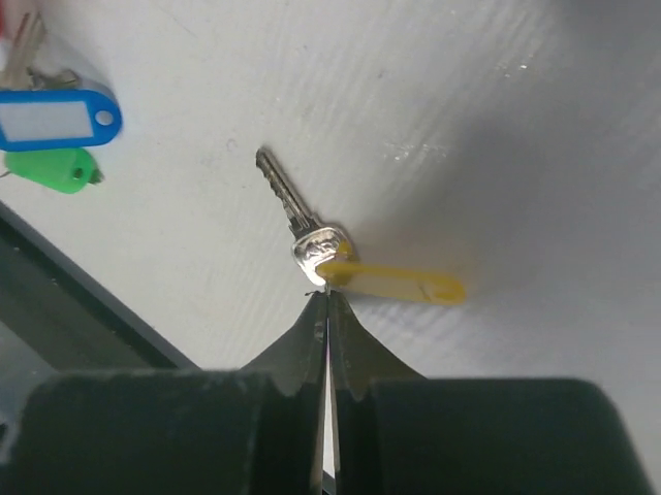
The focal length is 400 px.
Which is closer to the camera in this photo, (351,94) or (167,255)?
(351,94)

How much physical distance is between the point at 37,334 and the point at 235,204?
291 mm

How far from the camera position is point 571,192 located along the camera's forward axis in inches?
3.86

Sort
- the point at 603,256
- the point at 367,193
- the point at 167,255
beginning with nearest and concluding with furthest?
the point at 603,256
the point at 367,193
the point at 167,255

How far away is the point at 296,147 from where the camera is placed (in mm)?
131

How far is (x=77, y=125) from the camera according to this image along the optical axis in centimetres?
15.9

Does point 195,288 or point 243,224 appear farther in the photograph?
point 195,288

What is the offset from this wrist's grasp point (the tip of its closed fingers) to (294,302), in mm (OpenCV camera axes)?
(-14, 3, 16)

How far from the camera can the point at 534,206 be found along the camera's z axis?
0.104 m

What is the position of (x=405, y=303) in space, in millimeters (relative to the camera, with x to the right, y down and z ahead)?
(25, 17, 137)

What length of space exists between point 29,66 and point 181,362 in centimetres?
16.8

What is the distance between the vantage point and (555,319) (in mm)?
115

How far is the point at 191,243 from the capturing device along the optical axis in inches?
7.14

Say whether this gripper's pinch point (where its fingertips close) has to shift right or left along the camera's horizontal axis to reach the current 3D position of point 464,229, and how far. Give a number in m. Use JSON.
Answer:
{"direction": "right", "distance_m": 0.040}

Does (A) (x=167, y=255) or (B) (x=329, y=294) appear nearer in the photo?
(B) (x=329, y=294)

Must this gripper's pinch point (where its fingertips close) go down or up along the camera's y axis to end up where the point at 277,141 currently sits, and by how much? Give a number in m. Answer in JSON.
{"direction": "up", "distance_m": 0.054}

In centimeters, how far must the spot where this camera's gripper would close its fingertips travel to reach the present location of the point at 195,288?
8.0

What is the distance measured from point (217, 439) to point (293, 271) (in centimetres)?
12.8

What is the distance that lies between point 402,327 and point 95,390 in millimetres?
120

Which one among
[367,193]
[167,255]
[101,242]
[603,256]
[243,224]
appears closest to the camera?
[603,256]

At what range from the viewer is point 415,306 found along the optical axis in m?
0.135

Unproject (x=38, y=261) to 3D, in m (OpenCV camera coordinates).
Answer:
(-0.201, 0.006, 0.273)

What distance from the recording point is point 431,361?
14.5 cm

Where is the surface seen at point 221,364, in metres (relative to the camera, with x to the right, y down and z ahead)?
(-0.060, 0.061, 0.219)

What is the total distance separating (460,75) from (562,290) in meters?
0.064

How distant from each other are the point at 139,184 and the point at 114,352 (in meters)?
0.156

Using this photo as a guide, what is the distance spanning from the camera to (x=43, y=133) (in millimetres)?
156
